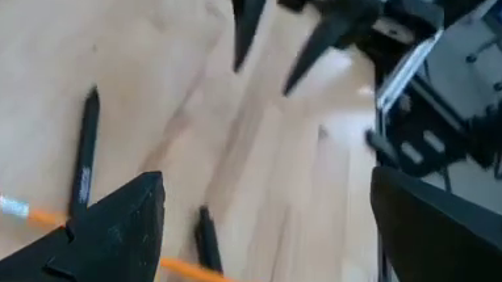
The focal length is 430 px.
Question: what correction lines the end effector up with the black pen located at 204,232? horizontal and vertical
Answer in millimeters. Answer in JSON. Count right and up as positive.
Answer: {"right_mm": -25, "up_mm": -112}

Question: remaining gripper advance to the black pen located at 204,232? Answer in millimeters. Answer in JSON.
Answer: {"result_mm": 130}

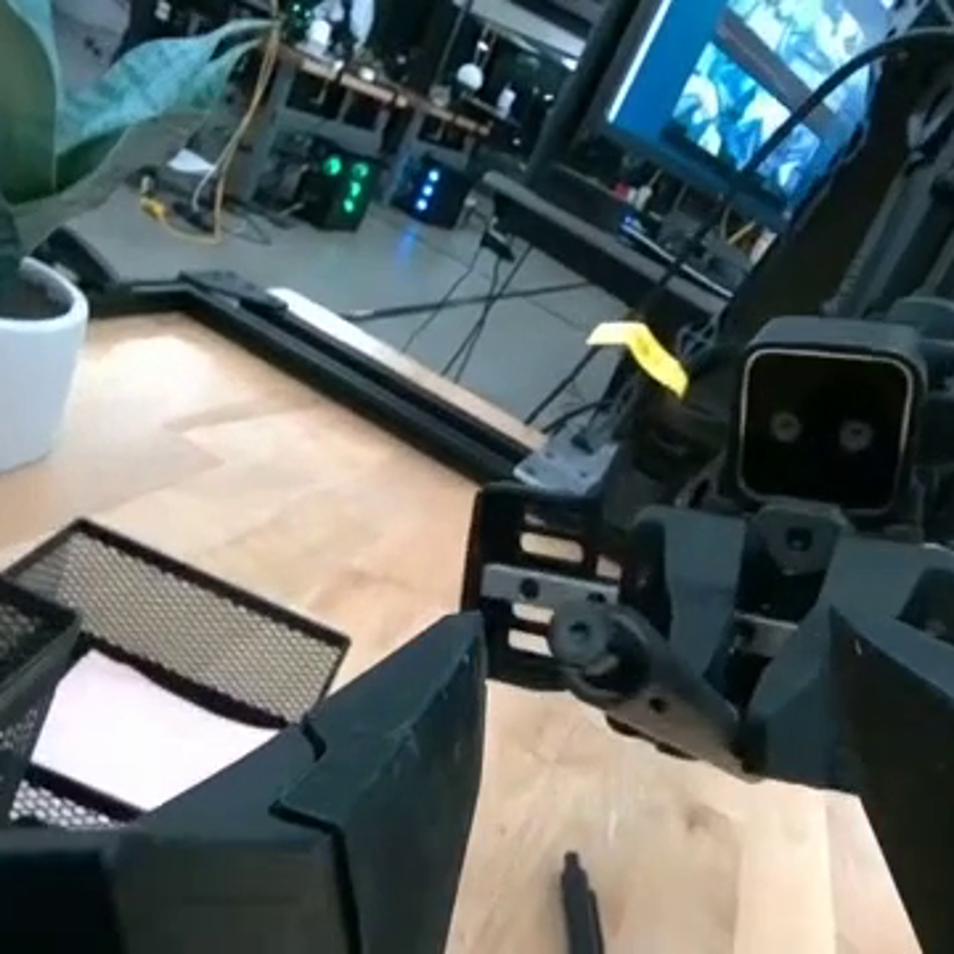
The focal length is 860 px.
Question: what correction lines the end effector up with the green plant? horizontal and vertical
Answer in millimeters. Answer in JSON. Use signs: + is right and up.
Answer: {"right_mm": -222, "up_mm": 66}

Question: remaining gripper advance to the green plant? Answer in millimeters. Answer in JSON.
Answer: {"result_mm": 249}

